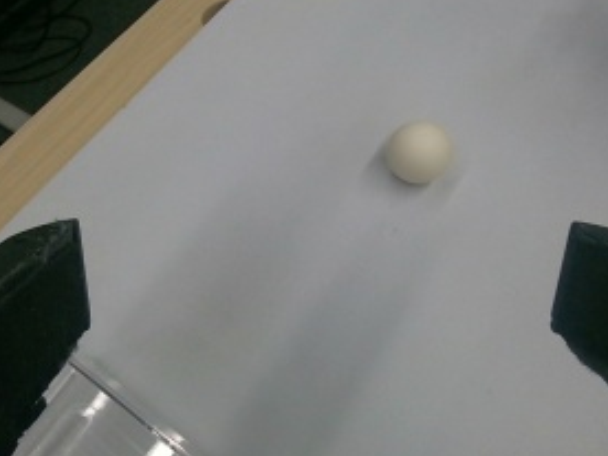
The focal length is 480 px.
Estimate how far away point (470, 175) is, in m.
0.322
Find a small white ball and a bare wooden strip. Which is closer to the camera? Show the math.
Small white ball: at (415, 150), depth ≈ 29.5 cm
Bare wooden strip: at (34, 150), depth ≈ 42.6 cm
Compare the depths: 29.5 < 42.6
Closer: small white ball
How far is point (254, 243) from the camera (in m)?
0.321
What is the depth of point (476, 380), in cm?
25.8
